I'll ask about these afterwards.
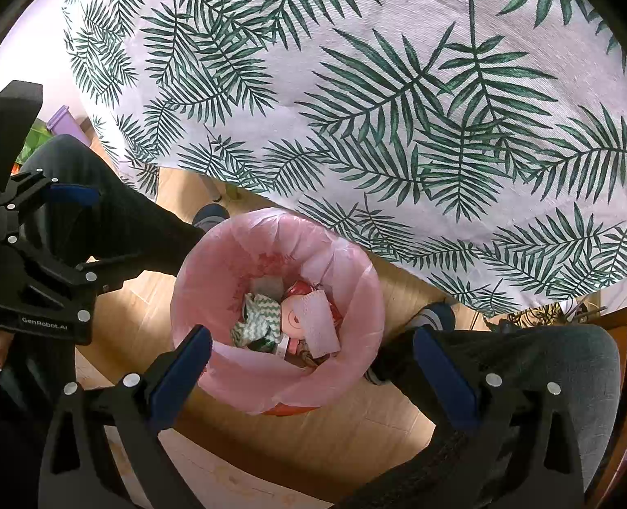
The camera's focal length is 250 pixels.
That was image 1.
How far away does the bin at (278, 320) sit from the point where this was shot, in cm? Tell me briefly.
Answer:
51.1 cm from the camera.
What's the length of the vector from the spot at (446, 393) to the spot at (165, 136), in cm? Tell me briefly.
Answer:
~41.6 cm
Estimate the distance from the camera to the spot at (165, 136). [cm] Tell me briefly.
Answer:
The spot at (165, 136) sits about 29.5 cm away.
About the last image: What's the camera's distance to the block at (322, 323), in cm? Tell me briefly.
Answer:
I'd say 50.0 cm.
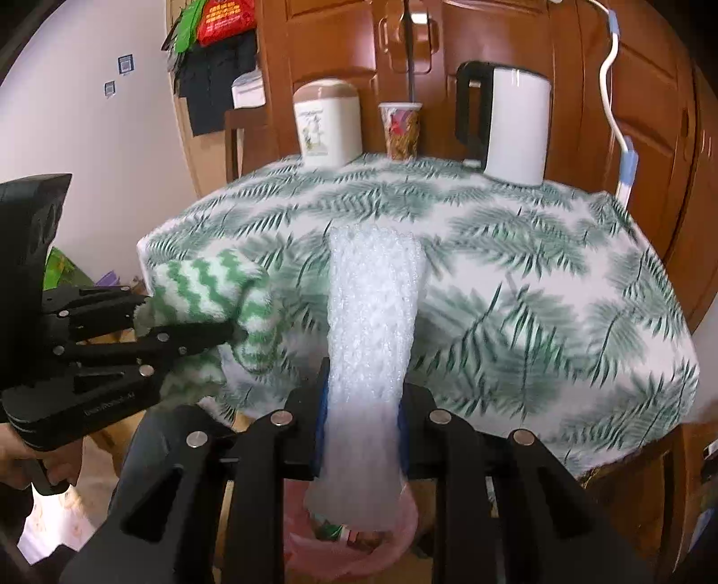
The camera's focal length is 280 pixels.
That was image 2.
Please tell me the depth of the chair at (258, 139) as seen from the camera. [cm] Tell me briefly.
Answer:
Estimated at 90.1 cm.
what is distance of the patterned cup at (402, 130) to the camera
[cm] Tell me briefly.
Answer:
Approximately 47.2 cm.
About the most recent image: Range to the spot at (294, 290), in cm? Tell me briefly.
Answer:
That's 23.9 cm.
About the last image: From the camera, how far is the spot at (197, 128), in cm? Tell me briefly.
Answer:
Maybe 125.8 cm.
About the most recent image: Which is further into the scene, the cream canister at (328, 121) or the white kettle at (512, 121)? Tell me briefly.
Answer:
Probably the cream canister.
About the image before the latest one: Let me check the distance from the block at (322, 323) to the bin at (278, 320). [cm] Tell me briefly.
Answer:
Close to 9.3 cm.
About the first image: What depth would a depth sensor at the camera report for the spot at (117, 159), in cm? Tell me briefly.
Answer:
Its depth is about 36.5 cm.
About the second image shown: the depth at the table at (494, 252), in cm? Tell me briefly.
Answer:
Looks like 25.1 cm.
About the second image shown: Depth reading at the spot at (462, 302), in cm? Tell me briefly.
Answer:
Somewhere near 20.2 cm.
